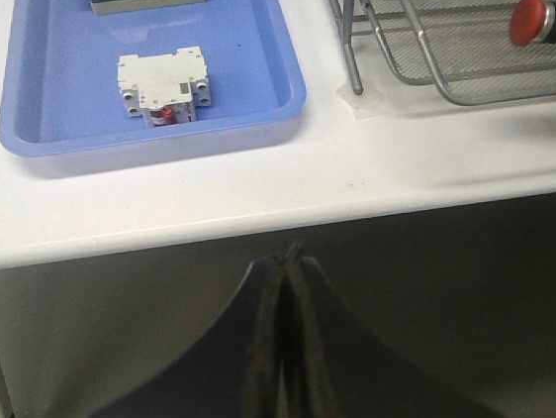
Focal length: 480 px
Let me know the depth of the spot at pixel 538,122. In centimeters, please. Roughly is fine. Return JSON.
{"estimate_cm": 44}
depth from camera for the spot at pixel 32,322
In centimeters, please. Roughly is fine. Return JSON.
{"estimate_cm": 107}
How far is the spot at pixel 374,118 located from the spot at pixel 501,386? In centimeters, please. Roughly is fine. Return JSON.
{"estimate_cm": 81}
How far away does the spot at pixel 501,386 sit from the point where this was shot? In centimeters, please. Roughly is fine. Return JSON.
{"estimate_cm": 102}
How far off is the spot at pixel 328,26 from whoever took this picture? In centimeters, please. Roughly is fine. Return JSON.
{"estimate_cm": 51}
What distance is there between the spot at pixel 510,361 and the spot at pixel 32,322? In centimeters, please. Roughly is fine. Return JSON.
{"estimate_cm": 101}
